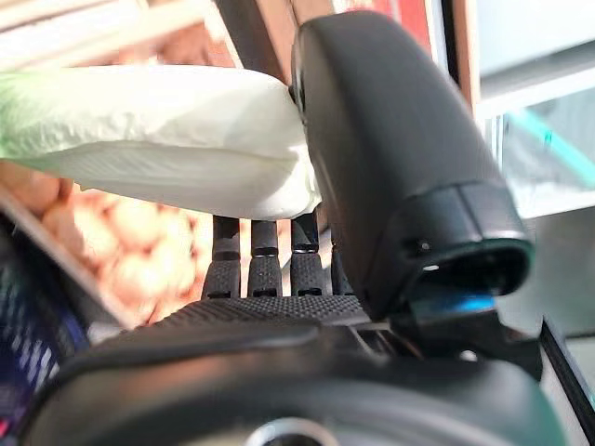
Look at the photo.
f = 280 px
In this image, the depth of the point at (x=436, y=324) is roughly six centimetres.
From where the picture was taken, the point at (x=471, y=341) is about six centimetres away.
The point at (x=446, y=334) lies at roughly six centimetres from the camera.
